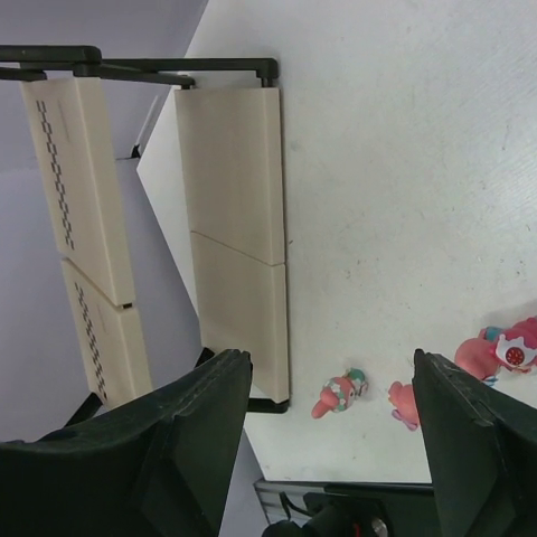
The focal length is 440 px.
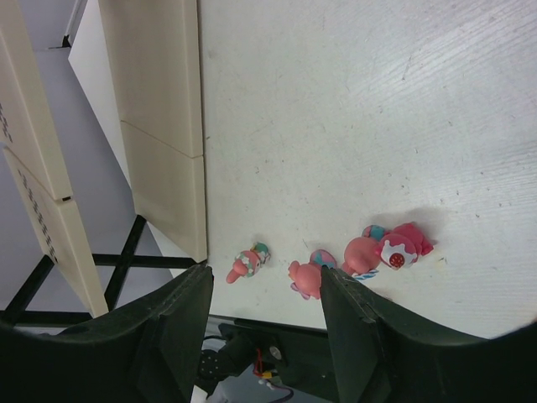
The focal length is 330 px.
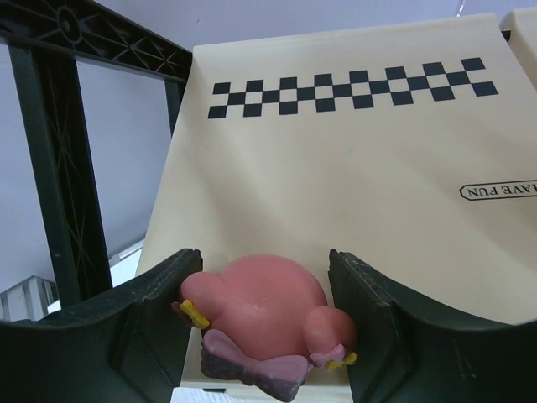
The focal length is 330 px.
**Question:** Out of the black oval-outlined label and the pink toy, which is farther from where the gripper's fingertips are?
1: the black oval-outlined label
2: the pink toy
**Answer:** 1

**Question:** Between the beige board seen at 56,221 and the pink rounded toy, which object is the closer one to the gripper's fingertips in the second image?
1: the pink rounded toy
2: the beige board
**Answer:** 1

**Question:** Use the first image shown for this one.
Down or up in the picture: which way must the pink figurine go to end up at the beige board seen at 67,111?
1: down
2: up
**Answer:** 2

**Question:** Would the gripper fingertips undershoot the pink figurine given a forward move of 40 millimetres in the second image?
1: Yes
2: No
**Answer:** 1

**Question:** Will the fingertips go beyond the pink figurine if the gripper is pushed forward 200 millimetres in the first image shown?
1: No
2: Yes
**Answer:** 2

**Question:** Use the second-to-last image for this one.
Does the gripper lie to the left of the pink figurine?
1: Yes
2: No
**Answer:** 1

